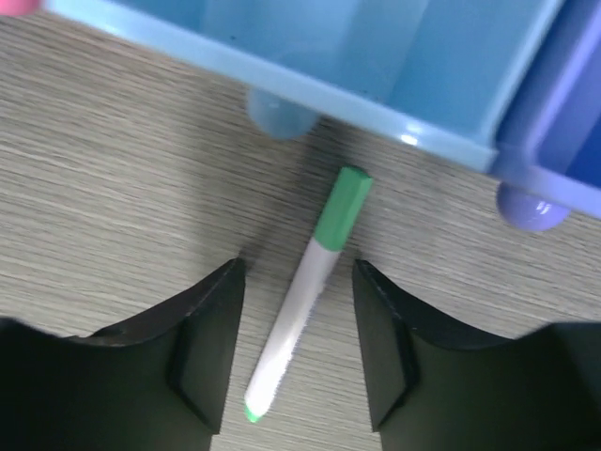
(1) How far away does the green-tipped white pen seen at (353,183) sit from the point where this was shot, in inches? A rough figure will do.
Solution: 5 in
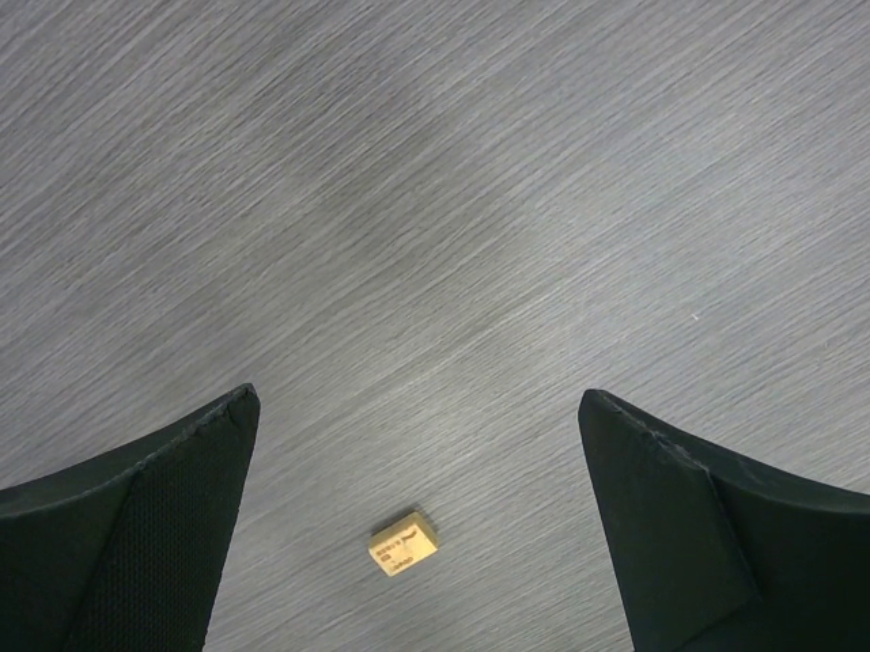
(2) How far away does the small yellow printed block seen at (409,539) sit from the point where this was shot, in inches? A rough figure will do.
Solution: 11 in
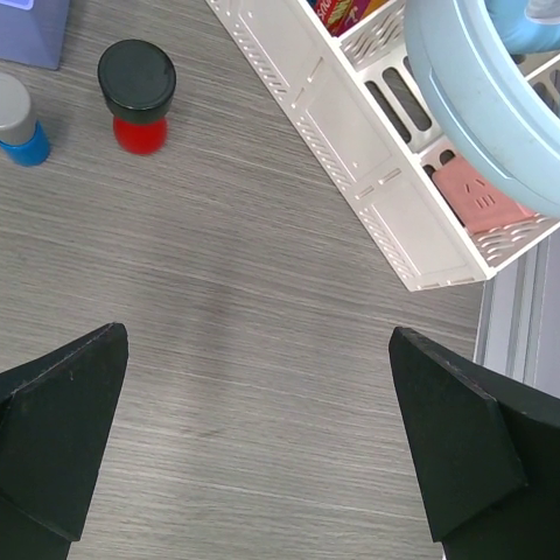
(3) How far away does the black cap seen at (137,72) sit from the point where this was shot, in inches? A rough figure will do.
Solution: 10 in
